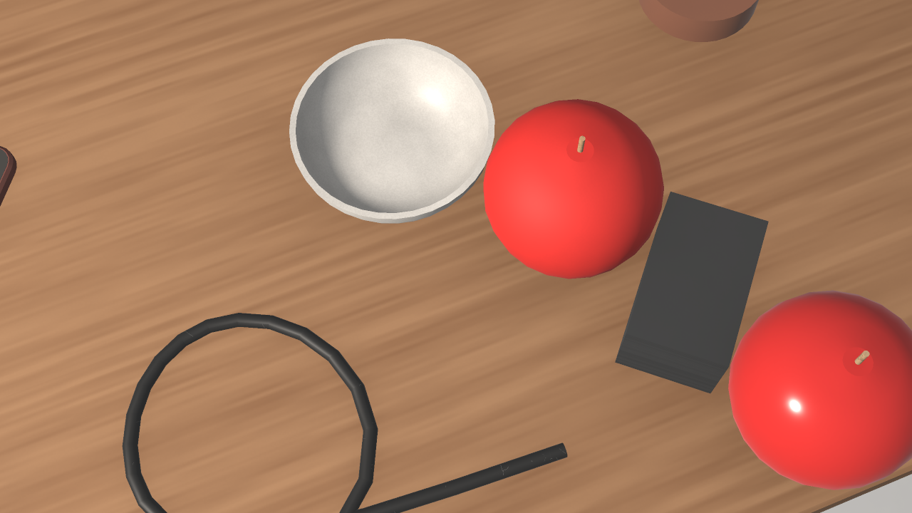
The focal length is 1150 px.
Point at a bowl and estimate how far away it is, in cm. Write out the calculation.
Pixel: (392, 130)
Opposite edges: (289, 131), (494, 131)
Size in the image = 494 − 289 = 205 px
Actual size ≈ 9.7 cm
Depth = focal length × actual size ÷ size in the image = 1150 × 9.7 ÷ 205 = 54.4 cm
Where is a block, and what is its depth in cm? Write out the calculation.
Pixel: (692, 293)
Opposite edges: (667, 379), (721, 207)
Size in the image = √((721 − 667)² + (379 − 207)²) = 180 px
Actual size ≈ 8.1 cm
Depth = focal length × actual size ÷ size in the image = 1150 × 8.1 ÷ 180 = 51.8 cm
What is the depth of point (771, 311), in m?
0.484
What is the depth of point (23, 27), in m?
0.607
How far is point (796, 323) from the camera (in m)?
0.466
